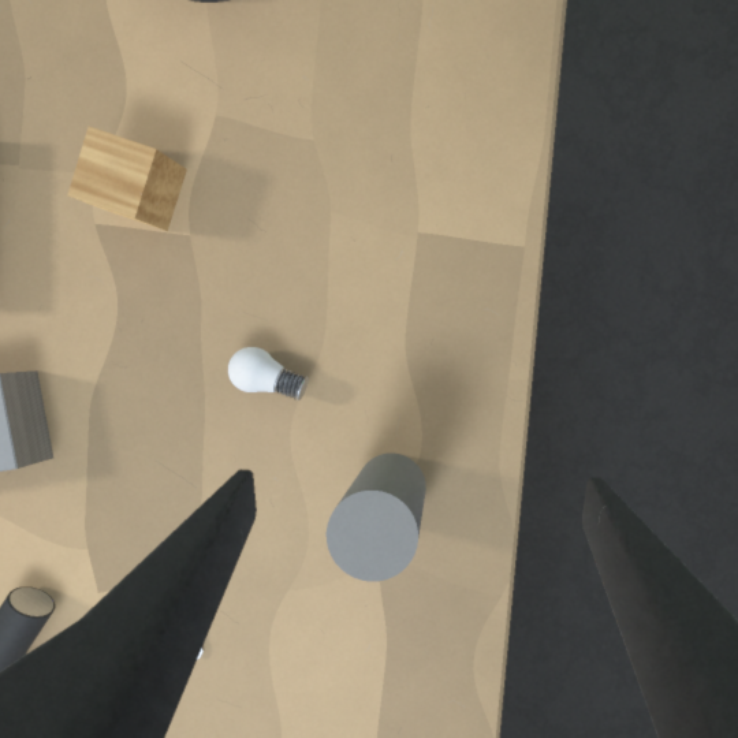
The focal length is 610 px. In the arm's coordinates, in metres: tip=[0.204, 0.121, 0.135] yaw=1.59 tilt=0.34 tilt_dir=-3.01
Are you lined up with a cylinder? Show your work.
Cylinder: at (379, 520)
Spot straight below the gripper: (437, 404)
Gap right in the image ≈ -0.018 m
Gap up in the image ≈ -0.035 m
Image right, in the arm's axes = (cos(yaw), sin(yaw)) = (cos(1.59), sin(1.59)) = (-0.019, 1.000)
Image up, in the arm's axes = (-sin(yaw), cos(yaw)) = (-1.000, -0.019)
Move = gap right × image right + gap up × image up = -0.018 × (-0.019, 1.000) + (-0.035) × (-1.000, -0.019) = (0.035, -0.017) m
Goal = tip + move = (0.204, 0.121) + (0.035, -0.017) = (0.239, 0.104) m
Length of the move = √(0.035² + (-0.017)²) = 0.039 m
Lined up (within 0.02 m)? 0.039 ≥ 0.02, so no
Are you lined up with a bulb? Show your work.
Bulb: at (264, 375)
Spot straight below the gripper: (437, 404)
Gap right in the image ≈ -0.076 m
Gap up in the image ≈ 0.012 m
Image right, in the arm's axes = (cos(yaw), sin(yaw)) = (cos(1.59), sin(1.59)) = (-0.019, 1.000)
Image up, in the arm's axes = (-sin(yaw), cos(yaw)) = (-1.000, -0.019)
Move = gap right × image right + gap up × image up = -0.076 × (-0.019, 1.000) + 0.012 × (-1.000, -0.019) = (-0.011, -0.076) m
Goal = tip + move = (0.204, 0.121) + (-0.011, -0.076) = (0.193, 0.045) m
Length of the move = √((-0.011)² + (-0.076)²) = 0.077 m
Lined up (within 0.02 m)? 0.077 ≥ 0.02, so no
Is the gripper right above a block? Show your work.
Block: at (127, 179)
Spot straight below the gripper: (437, 404)
Gap right in the image ≈ -0.130 m
Gap up in the image ≈ 0.093 m
Image right, in the arm's axes = (cos(yaw), sin(yaw)) = (cos(1.59), sin(1.59)) = (-0.019, 1.000)
Image up, in the arm's axes = (-sin(yaw), cos(yaw)) = (-1.000, -0.019)
Move = gap right × image right + gap up × image up = -0.130 × (-0.019, 1.000) + 0.093 × (-1.000, -0.019) = (-0.091, -0.132) m
Goal = tip + move = (0.204, 0.121) + (-0.091, -0.132) = (0.113, -0.011) m
Length of the move = √((-0.091)² + (-0.132)²) = 0.160 m
Lined up (within 0.02 m)? 0.160 ≥ 0.02, so no
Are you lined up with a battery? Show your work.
Battery: at (2, 640)
Spot straight below the gripper: (437, 404)
Gap right in the image ≈ -0.192 m
Gap up in the image ≈ -0.110 m
Image right, in the arm's axes = (cos(yaw), sin(yaw)) = (cos(1.59), sin(1.59)) = (-0.019, 1.000)
Image up, in the arm's axes = (-sin(yaw), cos(yaw)) = (-1.000, -0.019)
Move = gap right × image right + gap up × image up = -0.192 × (-0.019, 1.000) + (-0.110) × (-1.000, -0.019) = (0.114, -0.190) m
Goal = tip + move = (0.204, 0.121) + (0.114, -0.190) = (0.318, -0.069) m
Length of the move = √(0.114² + (-0.190)²) = 0.222 m
Lined up (within 0.02 m)? 0.222 ≥ 0.02, so no
